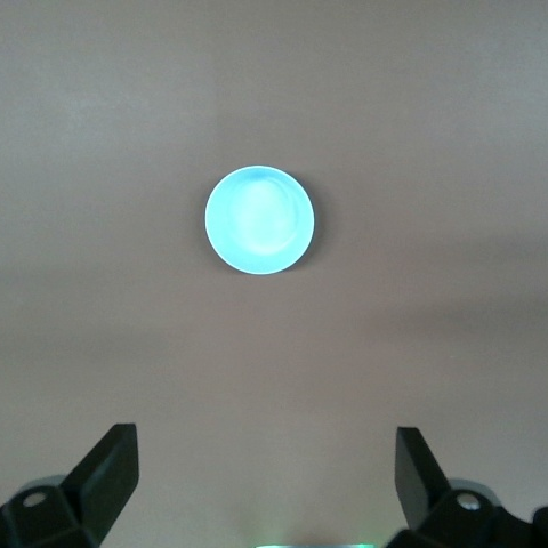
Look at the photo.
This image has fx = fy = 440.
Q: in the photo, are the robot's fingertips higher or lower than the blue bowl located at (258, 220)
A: lower
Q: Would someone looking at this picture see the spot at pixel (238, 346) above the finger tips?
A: yes
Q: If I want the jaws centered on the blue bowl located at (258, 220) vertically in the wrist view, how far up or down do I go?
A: 82 millimeters up
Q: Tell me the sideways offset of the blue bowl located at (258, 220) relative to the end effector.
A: 35 millimeters to the left
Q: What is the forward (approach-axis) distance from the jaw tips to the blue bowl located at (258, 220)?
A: 375 millimeters
